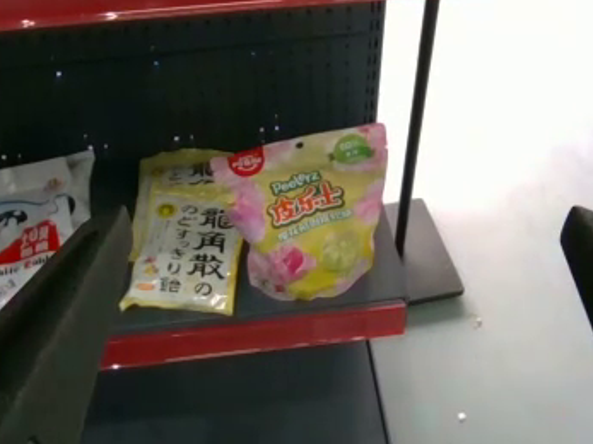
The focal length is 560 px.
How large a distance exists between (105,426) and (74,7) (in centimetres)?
84.5

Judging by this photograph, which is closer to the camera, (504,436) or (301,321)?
(301,321)

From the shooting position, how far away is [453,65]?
1766mm

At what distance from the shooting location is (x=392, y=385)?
45.00 inches

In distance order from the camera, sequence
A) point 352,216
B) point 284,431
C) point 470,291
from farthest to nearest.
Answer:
point 470,291
point 284,431
point 352,216

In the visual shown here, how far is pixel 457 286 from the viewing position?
50.55 inches

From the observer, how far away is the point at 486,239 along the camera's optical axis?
1380 mm

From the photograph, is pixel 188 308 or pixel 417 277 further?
pixel 417 277

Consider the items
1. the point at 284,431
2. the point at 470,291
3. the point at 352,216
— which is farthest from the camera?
the point at 470,291

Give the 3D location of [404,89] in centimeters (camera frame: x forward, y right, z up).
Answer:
(174.8, 33.4, 40.5)

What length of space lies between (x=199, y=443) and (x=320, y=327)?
0.445 metres

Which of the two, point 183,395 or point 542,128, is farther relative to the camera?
point 542,128

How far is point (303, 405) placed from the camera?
1001mm

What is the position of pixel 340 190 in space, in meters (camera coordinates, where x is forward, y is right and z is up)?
(0.582, 0.047, 0.031)

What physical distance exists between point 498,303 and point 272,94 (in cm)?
77.7

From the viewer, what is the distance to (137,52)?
71.7cm

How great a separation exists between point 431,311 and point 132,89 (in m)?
0.811

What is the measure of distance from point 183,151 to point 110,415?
1.692ft

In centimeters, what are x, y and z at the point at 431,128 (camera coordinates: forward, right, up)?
(161.7, 38.9, 26.3)

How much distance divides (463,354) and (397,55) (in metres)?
1.045

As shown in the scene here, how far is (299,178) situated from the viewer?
567mm

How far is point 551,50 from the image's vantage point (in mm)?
1802

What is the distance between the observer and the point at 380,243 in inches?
27.94
